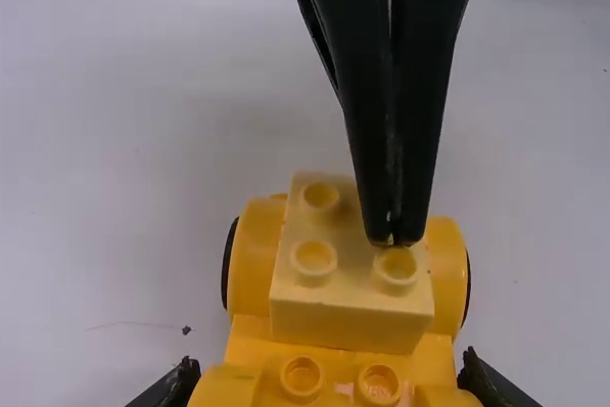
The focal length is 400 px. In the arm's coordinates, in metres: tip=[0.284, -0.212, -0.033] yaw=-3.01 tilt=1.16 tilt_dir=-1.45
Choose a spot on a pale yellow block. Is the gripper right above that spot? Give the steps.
Pale yellow block: at (350, 320)
Where the gripper would land: (323, 382)
Gap right in the picture ≈ 0.006 m
Gap up in the picture ≈ 0.004 m
Picture right, in the arm's axes = (cos(yaw), sin(yaw)) = (cos(-3.01), sin(-3.01)) = (-0.991, -0.131)
Picture up, in the arm's axes = (-sin(yaw), cos(yaw)) = (0.131, -0.991)
Move = gap right * picture right + gap up * picture up = 0.006 * (-0.991, -0.131) + 0.004 * (0.131, -0.991) = (-0.005, -0.005) m
Target = tip + move = (0.284, -0.212) + (-0.005, -0.005) = (0.279, -0.217) m
Length of the move = sqrt((-0.005)^2 + (-0.005)^2) = 0.007 m
Lined up (within 0.02 m)? 0.007 < 0.02, so yes
